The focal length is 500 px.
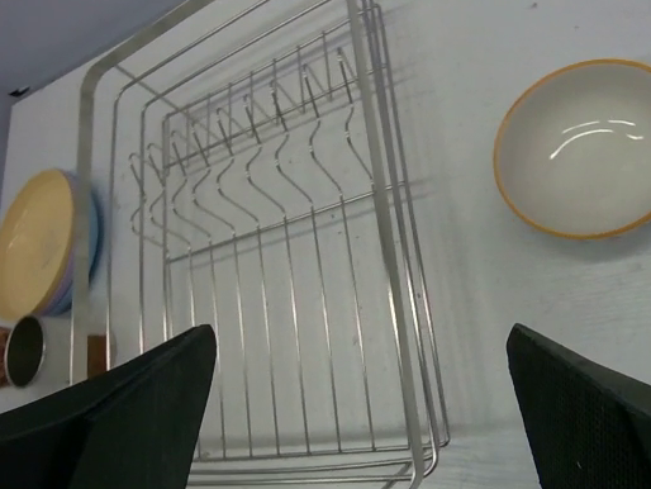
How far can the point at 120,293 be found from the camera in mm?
599

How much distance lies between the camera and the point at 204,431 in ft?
1.585

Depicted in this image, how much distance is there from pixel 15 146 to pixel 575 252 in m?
0.849

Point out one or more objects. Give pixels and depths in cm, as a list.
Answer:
- rack (278, 237): 47.9 cm
- orange-rimmed bowl (597, 147): 33.0 cm

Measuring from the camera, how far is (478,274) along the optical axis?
1.184 ft

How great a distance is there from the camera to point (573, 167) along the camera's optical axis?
0.337 meters

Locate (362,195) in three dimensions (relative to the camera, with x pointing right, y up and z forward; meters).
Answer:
(0.033, 0.042, 0.430)

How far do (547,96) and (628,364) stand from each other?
7.39 inches

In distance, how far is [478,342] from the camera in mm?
351

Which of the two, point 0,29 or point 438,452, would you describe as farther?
point 0,29

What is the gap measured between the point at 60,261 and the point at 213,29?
344 millimetres

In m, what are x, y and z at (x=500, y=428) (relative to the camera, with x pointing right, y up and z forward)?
(0.121, -0.127, 0.330)

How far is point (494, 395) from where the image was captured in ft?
1.105

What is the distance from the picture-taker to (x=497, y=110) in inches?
14.84

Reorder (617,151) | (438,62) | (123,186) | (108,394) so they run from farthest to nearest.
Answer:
(123,186), (438,62), (617,151), (108,394)

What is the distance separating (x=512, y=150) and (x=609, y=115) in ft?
0.224

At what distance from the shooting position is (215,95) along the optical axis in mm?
572

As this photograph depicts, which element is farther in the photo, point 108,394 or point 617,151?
point 617,151
